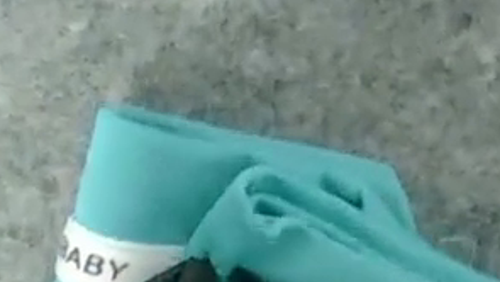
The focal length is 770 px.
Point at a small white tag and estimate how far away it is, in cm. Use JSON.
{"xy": [104, 269], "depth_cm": 13.1}
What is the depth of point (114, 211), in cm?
12.9
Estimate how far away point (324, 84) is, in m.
0.132
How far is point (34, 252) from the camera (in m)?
0.133
